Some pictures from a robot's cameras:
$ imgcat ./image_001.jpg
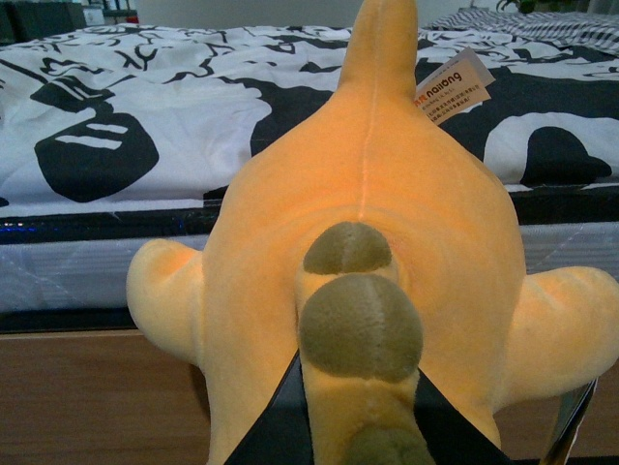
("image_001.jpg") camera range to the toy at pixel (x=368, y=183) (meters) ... 0.127
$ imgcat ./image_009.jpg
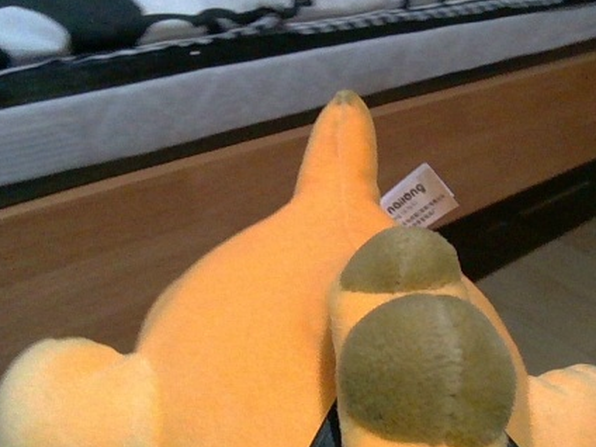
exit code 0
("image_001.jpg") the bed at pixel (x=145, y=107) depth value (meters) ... 0.292
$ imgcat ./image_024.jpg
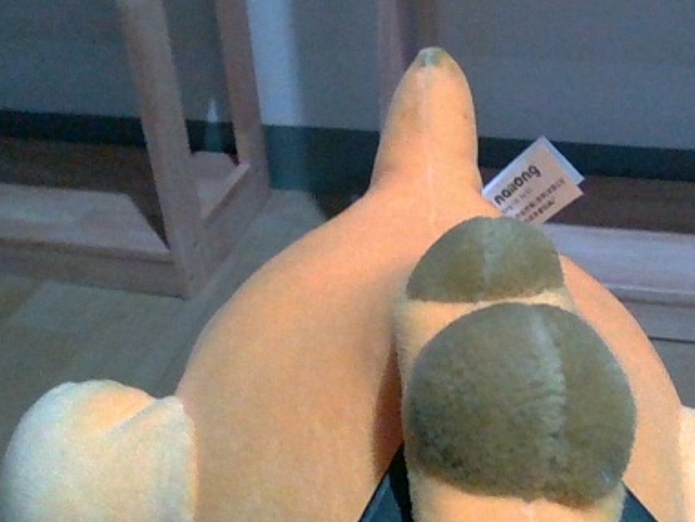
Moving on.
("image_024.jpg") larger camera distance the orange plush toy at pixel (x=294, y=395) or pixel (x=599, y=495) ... orange plush toy at pixel (x=294, y=395)
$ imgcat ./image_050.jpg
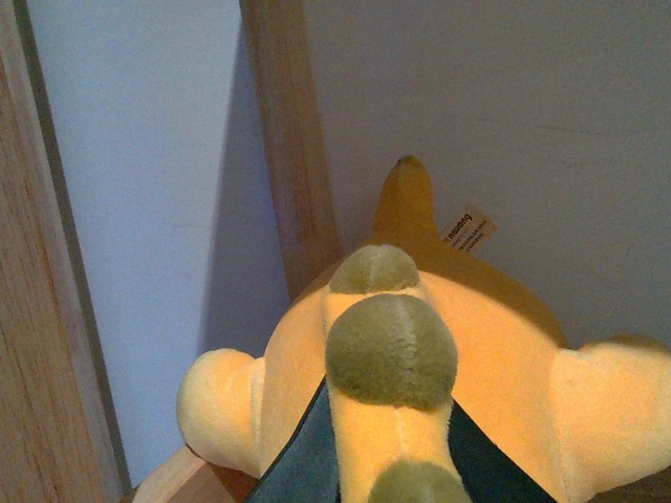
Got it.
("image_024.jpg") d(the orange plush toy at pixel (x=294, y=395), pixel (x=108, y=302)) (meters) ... 0.921
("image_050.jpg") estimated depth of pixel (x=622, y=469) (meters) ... 0.123
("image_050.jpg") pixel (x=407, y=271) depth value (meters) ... 0.087
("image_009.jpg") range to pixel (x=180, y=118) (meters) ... 0.486
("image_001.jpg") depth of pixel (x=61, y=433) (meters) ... 0.286
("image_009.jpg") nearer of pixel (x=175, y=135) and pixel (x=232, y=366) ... pixel (x=232, y=366)
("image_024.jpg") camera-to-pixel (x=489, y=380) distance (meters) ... 0.065
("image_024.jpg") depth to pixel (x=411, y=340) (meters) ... 0.077
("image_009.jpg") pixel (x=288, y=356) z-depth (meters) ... 0.126
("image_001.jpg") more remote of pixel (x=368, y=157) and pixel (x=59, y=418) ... pixel (x=59, y=418)
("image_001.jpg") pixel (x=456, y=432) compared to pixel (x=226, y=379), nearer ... pixel (x=456, y=432)
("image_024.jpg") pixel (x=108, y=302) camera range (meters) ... 0.999
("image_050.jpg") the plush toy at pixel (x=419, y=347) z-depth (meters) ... 0.066
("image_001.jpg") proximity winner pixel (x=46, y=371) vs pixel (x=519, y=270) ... pixel (x=519, y=270)
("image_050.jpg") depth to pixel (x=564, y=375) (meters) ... 0.133
